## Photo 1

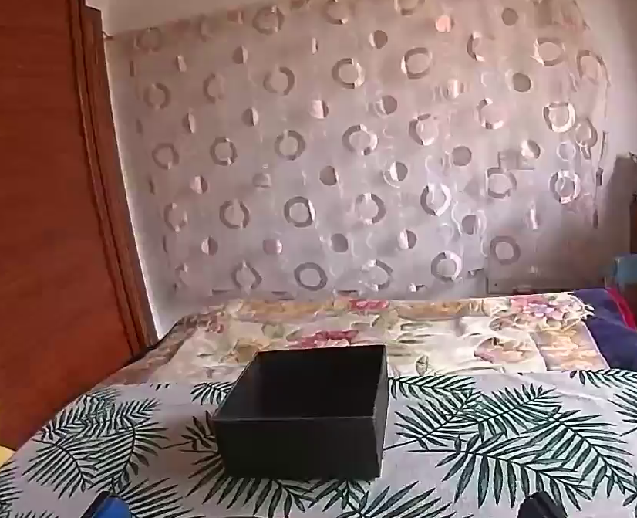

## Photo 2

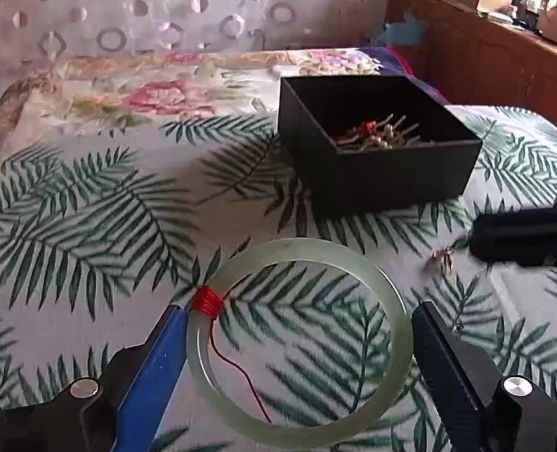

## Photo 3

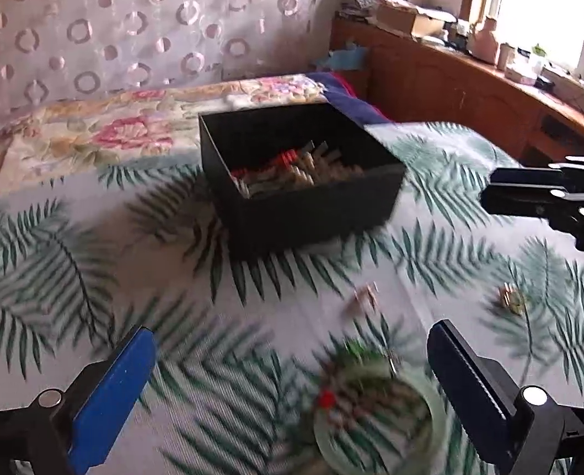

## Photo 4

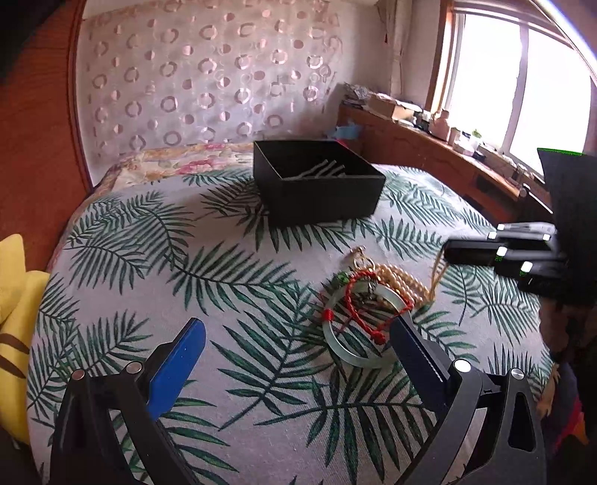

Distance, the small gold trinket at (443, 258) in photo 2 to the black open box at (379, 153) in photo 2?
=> 0.08 metres
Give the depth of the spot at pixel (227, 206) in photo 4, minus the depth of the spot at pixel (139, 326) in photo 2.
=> 0.06 metres
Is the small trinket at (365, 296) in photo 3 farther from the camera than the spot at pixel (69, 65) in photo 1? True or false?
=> False
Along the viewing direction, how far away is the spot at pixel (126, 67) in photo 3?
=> 1.61 metres
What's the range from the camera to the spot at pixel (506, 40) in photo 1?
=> 1.89 metres
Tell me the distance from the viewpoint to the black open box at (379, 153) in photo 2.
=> 0.24 metres
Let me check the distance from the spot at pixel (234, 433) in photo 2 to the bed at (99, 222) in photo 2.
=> 0.17 metres
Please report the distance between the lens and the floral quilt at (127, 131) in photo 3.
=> 0.96 metres
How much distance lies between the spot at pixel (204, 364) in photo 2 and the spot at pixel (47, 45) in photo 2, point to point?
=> 2.15 metres
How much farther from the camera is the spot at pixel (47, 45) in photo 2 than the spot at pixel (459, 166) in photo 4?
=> 0.58 metres
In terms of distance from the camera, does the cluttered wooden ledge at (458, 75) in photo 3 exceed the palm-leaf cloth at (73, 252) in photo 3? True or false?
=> True
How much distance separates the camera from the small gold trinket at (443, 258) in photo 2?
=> 0.25 metres
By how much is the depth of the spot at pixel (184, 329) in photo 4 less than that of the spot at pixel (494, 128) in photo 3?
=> 1.10 metres
